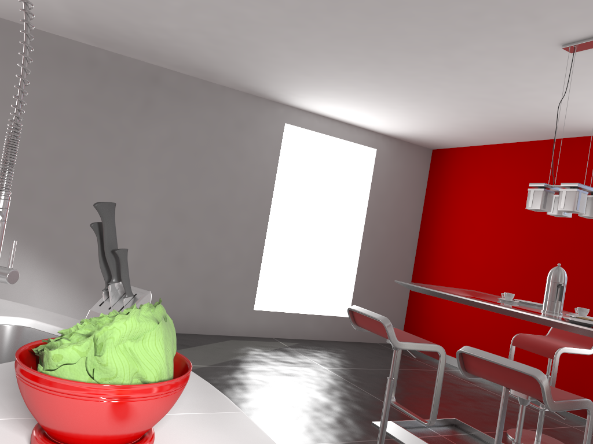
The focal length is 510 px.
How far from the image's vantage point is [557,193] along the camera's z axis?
3125 mm

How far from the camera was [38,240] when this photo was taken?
4.59 meters

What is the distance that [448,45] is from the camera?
11.1 feet

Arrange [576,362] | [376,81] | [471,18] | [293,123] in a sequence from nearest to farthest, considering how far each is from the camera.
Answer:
1. [471,18]
2. [376,81]
3. [576,362]
4. [293,123]

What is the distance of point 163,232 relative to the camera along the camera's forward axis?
5122mm

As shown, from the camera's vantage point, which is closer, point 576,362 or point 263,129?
point 576,362

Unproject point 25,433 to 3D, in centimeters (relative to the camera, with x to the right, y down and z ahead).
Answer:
(-37, 29, 70)

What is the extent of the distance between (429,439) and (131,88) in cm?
396

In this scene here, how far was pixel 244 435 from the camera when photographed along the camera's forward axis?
2.66 feet

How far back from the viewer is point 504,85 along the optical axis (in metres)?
3.97

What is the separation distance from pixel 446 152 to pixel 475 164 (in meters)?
0.53

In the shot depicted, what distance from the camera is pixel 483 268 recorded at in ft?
18.9

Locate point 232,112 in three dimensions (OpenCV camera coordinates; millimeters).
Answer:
(-673, -1154, 5399)

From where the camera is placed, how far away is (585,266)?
478 cm

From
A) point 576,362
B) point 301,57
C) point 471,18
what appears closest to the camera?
point 471,18

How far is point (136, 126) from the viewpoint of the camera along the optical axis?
4934 millimetres

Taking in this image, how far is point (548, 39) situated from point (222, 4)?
6.66ft

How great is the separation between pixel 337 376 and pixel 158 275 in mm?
2008

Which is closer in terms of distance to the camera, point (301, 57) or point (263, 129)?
point (301, 57)

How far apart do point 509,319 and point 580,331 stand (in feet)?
10.2

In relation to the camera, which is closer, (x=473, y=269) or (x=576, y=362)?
(x=576, y=362)

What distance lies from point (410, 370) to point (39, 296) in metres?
3.67

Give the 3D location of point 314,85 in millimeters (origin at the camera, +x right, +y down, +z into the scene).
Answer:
(165, -1277, 4787)
